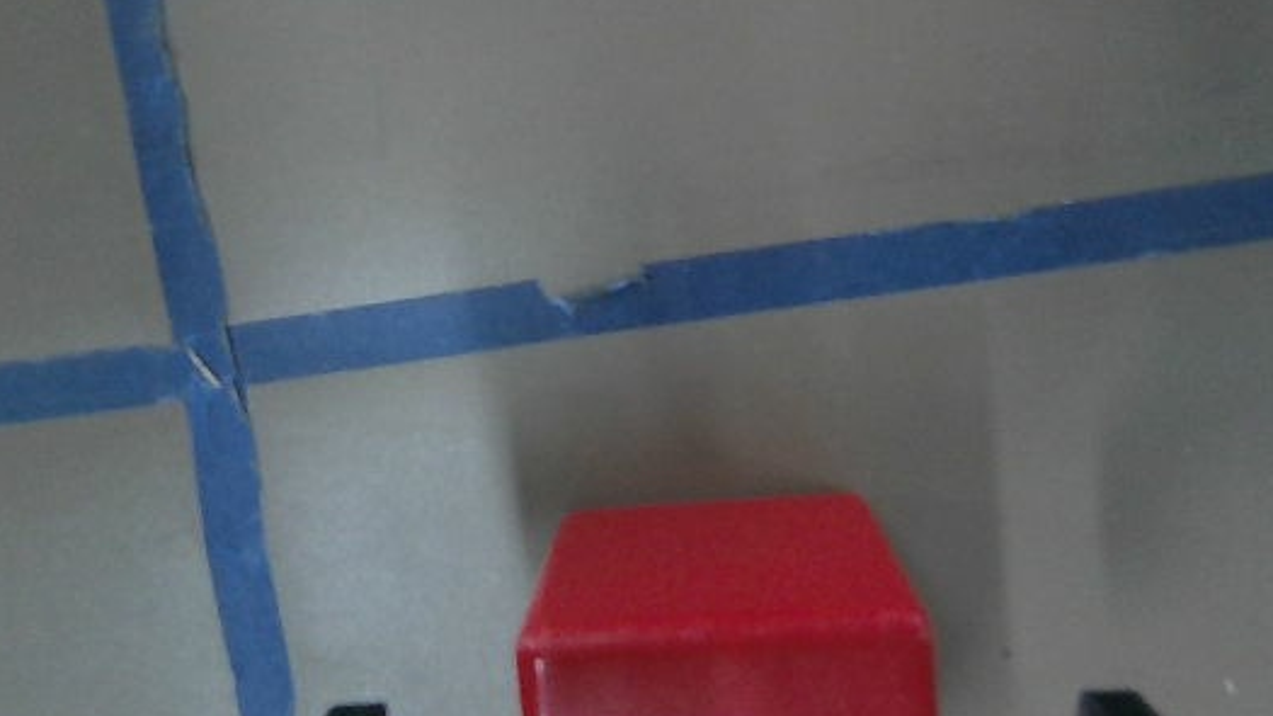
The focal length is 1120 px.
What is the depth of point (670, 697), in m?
0.13
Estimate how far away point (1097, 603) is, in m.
0.18
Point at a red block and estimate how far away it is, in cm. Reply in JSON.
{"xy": [726, 656], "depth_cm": 13.0}
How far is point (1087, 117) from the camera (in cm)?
16.8
